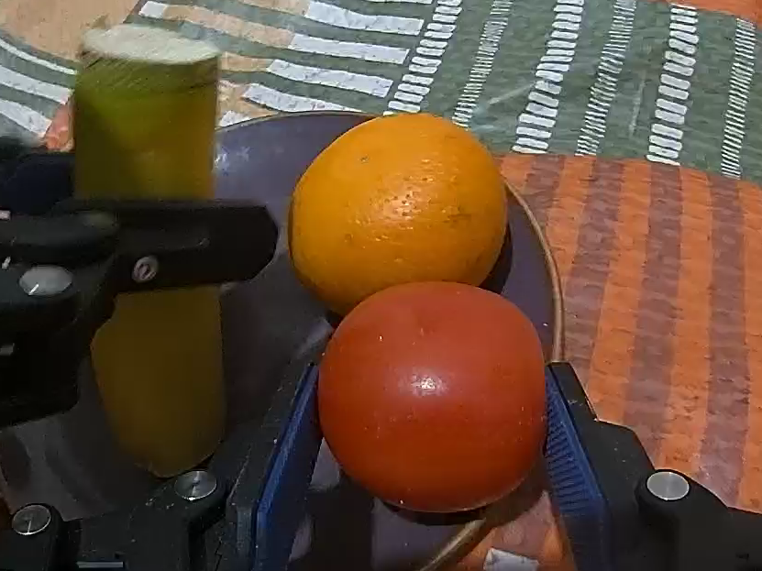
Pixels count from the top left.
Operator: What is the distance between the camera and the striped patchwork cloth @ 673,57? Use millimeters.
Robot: 263
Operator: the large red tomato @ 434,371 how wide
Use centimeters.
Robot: 4.3
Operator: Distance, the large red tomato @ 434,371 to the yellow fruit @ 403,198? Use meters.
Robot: 0.058
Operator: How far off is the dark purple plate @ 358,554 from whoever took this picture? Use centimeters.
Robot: 11.8
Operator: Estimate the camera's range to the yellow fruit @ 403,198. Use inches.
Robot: 5.6
